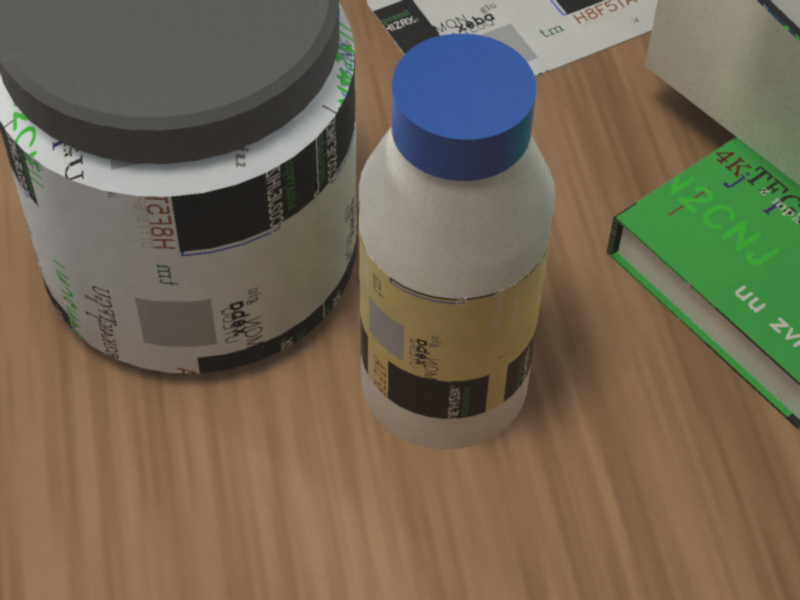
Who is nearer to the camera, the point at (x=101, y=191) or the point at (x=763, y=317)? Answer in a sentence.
Pretty sure it's the point at (x=101, y=191).

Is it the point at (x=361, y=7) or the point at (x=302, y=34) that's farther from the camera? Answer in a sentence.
I'd go with the point at (x=361, y=7).

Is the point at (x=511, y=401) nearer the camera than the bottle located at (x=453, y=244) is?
No.

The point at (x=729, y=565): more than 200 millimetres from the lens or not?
Yes.

